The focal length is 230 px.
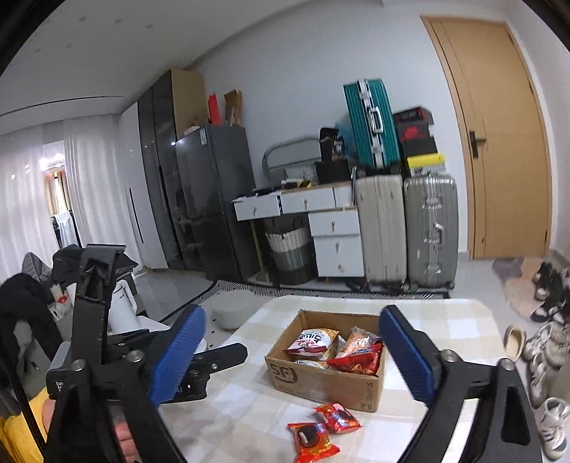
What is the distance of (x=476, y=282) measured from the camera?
128.7 centimetres

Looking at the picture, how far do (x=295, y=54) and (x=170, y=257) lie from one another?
2.822 meters

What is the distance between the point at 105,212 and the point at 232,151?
7.115ft

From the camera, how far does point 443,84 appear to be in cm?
137.3

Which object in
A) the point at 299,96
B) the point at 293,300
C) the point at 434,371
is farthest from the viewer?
the point at 299,96

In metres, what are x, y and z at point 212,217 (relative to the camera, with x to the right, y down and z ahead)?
(-0.678, -0.133, 2.132)

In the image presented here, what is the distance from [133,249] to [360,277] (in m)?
3.158

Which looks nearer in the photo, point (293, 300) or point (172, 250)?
point (293, 300)

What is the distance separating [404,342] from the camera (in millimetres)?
87

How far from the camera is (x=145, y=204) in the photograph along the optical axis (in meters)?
2.798

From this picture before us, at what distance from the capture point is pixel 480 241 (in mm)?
1569

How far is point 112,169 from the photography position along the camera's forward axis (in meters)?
2.702

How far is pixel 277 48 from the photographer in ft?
6.359

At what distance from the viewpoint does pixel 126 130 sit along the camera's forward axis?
2657 millimetres

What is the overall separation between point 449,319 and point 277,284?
164.4 cm

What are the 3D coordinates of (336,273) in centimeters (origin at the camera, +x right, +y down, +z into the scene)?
(40.5, 32.5, 177.4)

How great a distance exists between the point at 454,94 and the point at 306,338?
2201mm

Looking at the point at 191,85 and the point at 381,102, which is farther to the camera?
the point at 191,85

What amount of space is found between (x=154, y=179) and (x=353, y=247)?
246.8 cm

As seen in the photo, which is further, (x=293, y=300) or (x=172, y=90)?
(x=172, y=90)

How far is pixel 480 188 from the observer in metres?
1.477

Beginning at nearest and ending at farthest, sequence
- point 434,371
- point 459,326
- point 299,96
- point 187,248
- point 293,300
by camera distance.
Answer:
point 434,371
point 459,326
point 293,300
point 299,96
point 187,248

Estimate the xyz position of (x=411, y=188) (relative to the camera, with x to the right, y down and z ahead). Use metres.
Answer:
(0.820, -0.294, 1.355)
